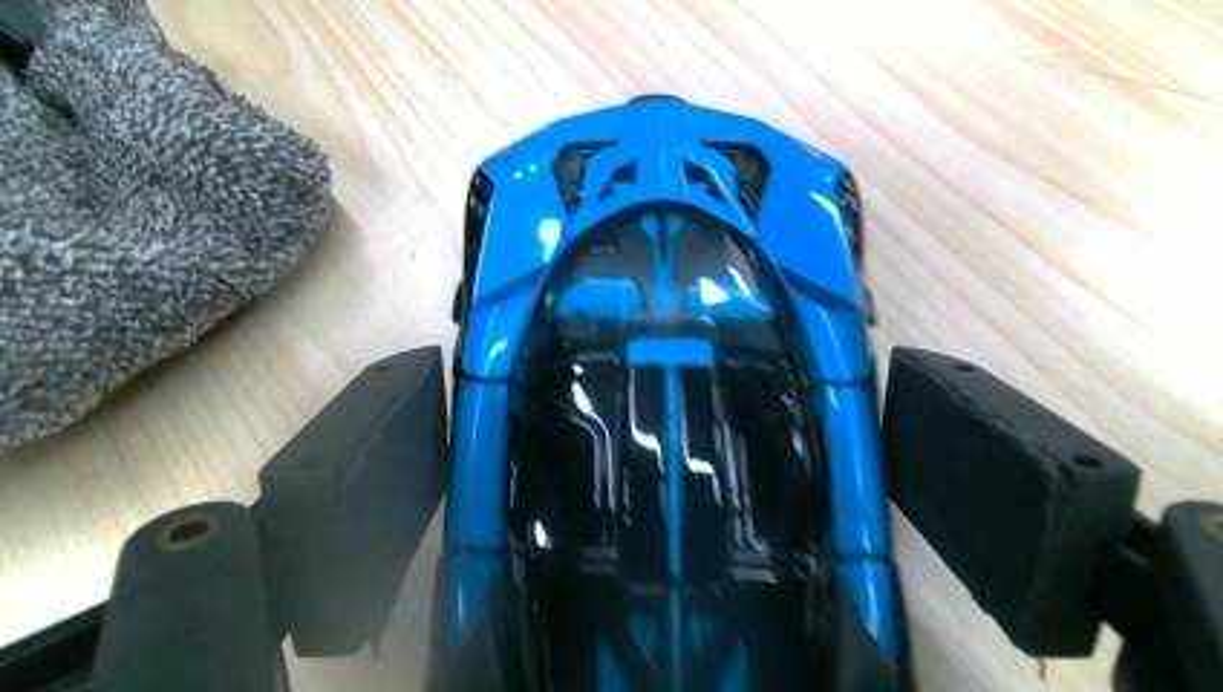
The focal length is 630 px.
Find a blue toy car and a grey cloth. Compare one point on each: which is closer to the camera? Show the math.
Blue toy car: at (667, 555), depth ≈ 7.2 cm
Grey cloth: at (162, 188), depth ≈ 10.6 cm
Compare the depths: 7.2 < 10.6
Closer to the camera: blue toy car
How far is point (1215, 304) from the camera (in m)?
0.121
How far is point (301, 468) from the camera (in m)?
0.061
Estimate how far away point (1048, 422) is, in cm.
6.7
